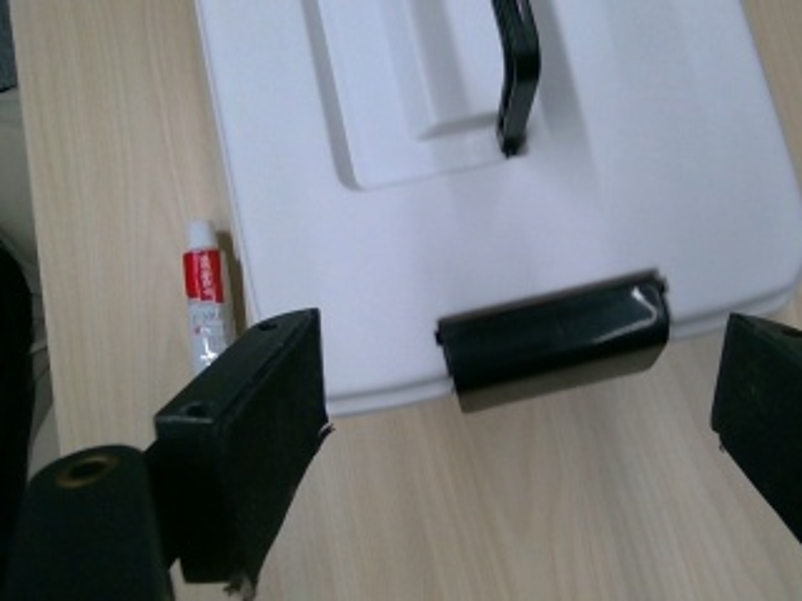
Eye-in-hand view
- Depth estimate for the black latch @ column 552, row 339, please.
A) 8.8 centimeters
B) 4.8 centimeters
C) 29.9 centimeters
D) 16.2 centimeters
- D
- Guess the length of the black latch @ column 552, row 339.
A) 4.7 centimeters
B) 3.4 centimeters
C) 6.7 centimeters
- C
